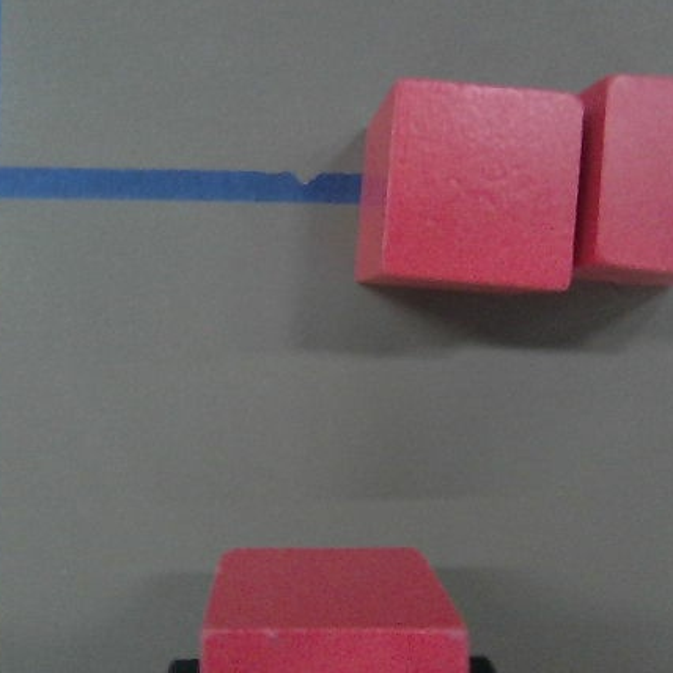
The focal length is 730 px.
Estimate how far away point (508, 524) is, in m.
0.236
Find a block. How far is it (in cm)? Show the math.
Pixel: (472, 165)
Edge pixels: (462, 288), (477, 86)
Size in pixels = sqrt((477 - 462)**2 + (288 - 86)**2) = 203 px
Physical size ~ 5.3 cm
Distance = focal length * physical size / size in pixels = 730 * 5.3 / 203 = 19.1 cm
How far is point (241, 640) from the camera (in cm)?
14.3
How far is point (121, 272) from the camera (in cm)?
23.6
